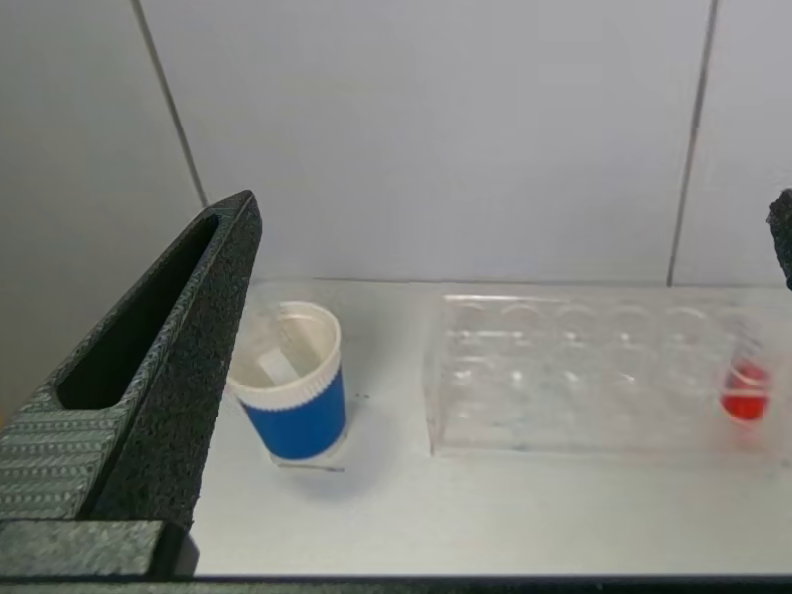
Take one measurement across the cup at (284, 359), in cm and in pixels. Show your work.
Actual size ≈ 10.8 cm
Edge pixels: (281, 303), (290, 459)
Size in the image = √((290 - 281)² + (459 - 303)²) = 156 px
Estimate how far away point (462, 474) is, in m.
0.447
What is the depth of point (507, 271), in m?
0.586
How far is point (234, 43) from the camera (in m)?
0.495
